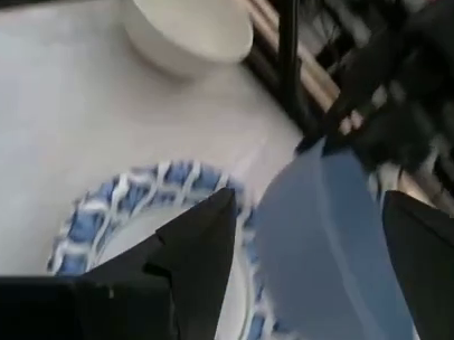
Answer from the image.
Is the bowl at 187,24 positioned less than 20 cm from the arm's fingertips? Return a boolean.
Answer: false
